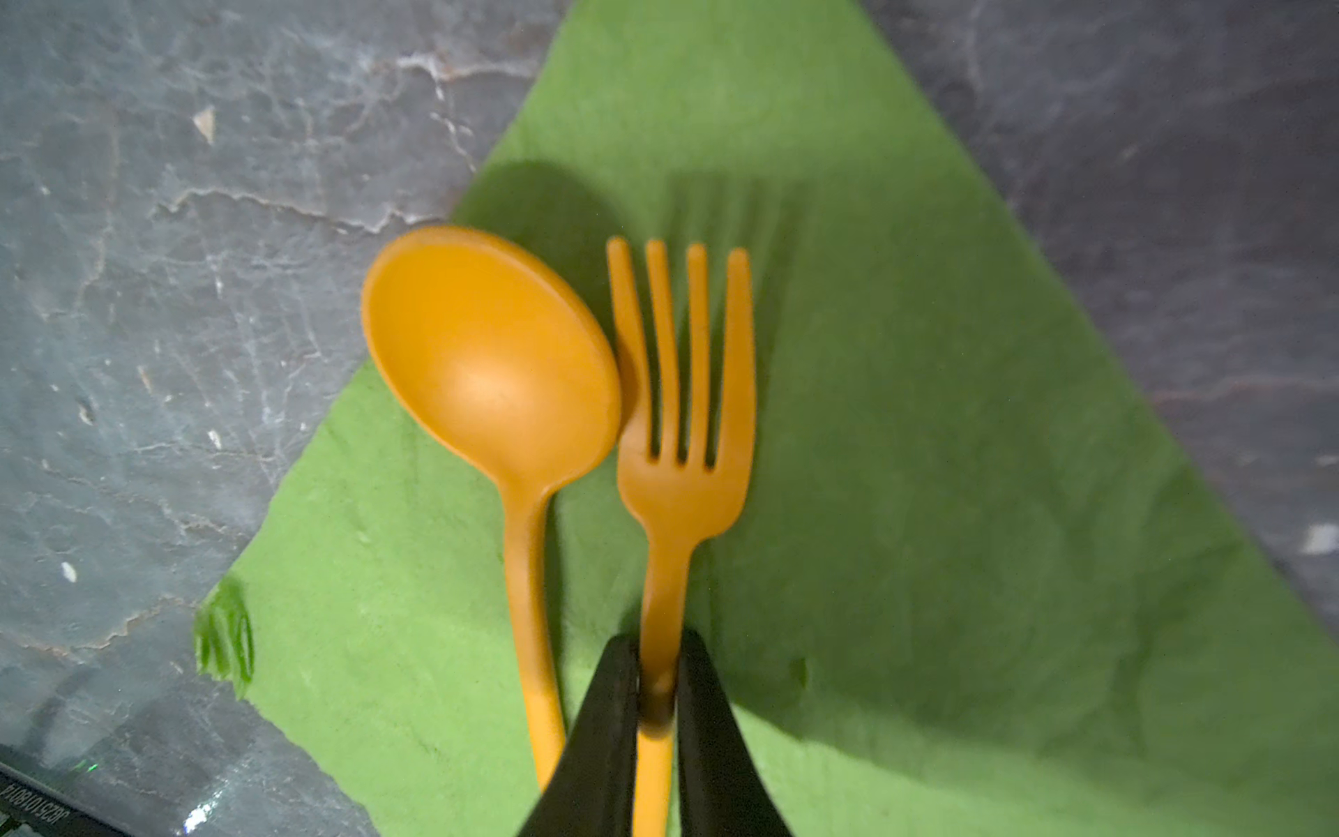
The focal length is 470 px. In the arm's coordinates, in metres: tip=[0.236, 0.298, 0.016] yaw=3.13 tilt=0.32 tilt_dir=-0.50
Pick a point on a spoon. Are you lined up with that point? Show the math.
Spoon: at (492, 363)
Spot straight below the gripper: (651, 669)
Offset right in the picture ≈ -0.024 m
Offset up in the picture ≈ 0.060 m
Picture right, in the arm's axes = (cos(yaw), sin(yaw)) = (cos(3.13), sin(3.13)) = (-1.000, 0.012)
Picture up, in the arm's axes = (-sin(yaw), cos(yaw)) = (-0.012, -1.000)
Move = offset right × picture right + offset up × picture up = -0.024 × (-1.000, 0.012) + 0.060 × (-0.012, -1.000) = (0.023, -0.060) m
New position = tip + move = (0.236, 0.298) + (0.023, -0.060) = (0.259, 0.238) m
Length of the move = √(0.023² + (-0.060)²) = 0.064 m
Lined up (within 0.02 m)? 0.064 ≥ 0.02, so no
